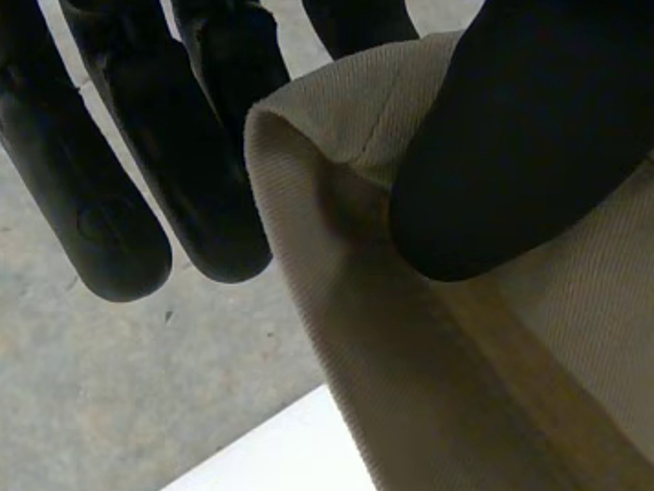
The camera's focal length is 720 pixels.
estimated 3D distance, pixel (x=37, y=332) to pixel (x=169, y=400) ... 9.9 centimetres.
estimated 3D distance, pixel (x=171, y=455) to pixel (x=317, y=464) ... 15.1 centimetres.
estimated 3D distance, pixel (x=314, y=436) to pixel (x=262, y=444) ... 5.3 centimetres.
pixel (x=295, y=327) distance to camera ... 51.2 centimetres.
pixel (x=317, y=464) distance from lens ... 38.3 centimetres.
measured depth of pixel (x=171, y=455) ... 49.0 centimetres.
